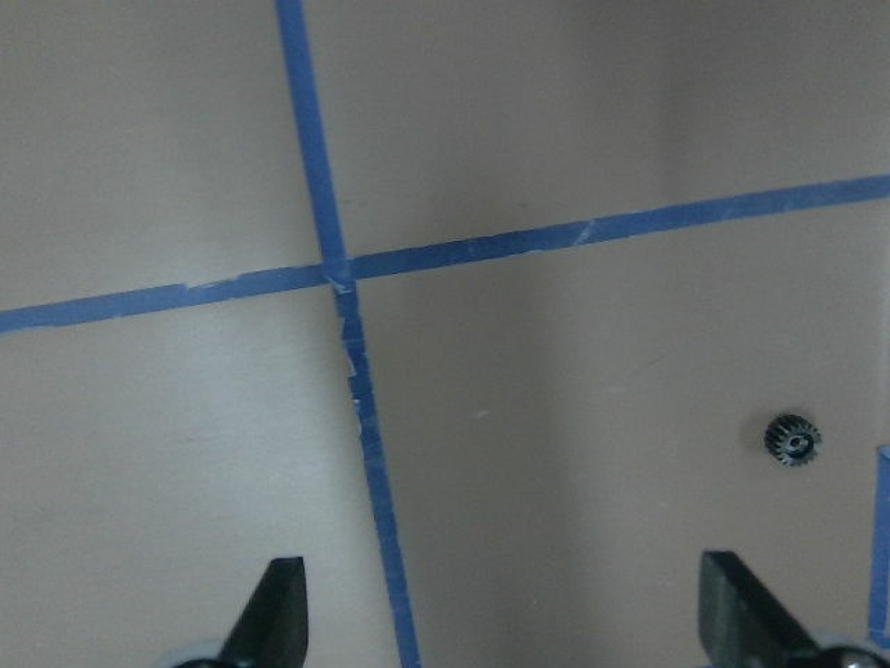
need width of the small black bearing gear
Somewhere near 2.6 cm.

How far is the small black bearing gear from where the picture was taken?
29.9 cm.

